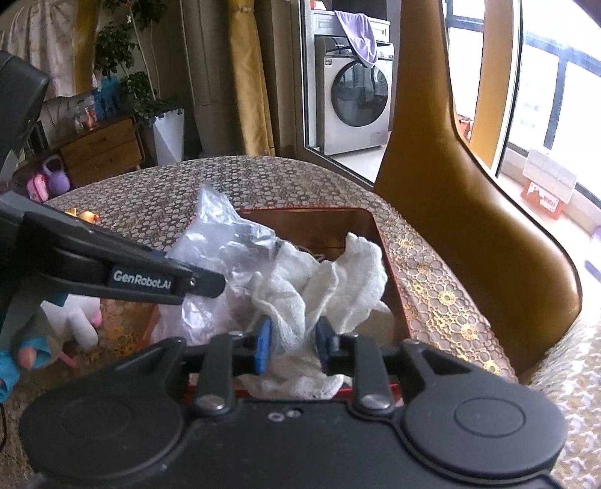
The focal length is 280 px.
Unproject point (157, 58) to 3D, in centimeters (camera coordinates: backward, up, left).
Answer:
(-124.2, 121.8, 85.5)

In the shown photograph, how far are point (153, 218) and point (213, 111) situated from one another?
1.387 m

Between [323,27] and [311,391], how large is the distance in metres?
1.749

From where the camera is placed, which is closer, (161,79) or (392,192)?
(392,192)

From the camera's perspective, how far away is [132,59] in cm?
116.3

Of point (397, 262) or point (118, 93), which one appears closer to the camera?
point (397, 262)

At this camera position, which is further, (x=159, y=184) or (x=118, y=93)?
(x=118, y=93)

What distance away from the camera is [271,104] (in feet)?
4.657

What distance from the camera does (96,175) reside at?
1.342 metres

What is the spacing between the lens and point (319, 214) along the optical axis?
26.5 cm

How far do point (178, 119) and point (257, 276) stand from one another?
5.642ft

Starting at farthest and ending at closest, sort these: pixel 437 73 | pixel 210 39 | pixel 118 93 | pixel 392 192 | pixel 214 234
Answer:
pixel 118 93 → pixel 210 39 → pixel 392 192 → pixel 437 73 → pixel 214 234

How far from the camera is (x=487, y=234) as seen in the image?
1.471 ft

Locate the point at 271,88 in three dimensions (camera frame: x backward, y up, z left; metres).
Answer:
(-1.353, 0.933, 0.138)

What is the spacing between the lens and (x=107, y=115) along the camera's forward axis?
136.0cm

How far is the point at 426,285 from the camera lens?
0.264 metres

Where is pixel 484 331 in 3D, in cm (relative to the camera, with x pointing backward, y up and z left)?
(-21.4, -7.1, -18.0)

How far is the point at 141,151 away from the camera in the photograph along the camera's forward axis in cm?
142.5

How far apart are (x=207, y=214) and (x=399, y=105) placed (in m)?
0.607

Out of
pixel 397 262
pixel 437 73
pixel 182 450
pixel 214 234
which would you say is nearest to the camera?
pixel 182 450

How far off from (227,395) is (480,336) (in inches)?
9.58

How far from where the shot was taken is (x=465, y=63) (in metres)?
1.589

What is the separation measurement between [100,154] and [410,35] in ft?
5.435
